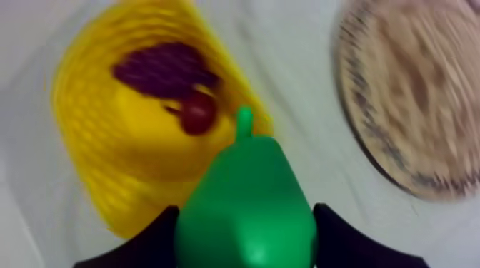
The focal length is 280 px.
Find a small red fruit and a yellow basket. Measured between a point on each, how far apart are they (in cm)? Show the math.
Small red fruit: pixel (198, 114), depth ≈ 30.2 cm
Yellow basket: pixel (93, 142), depth ≈ 29.5 cm
Gap across the image ≈ 13.1 cm
Depth gap = 30.2 - 29.5 = 0.7 cm
Distance = sqrt(gap across the image^2 + depth gap^2) = sqrt(13.1^2 + 0.7^2) = 13.1 cm
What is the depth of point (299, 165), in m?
0.331
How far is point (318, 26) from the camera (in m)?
0.326
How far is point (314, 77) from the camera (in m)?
0.328
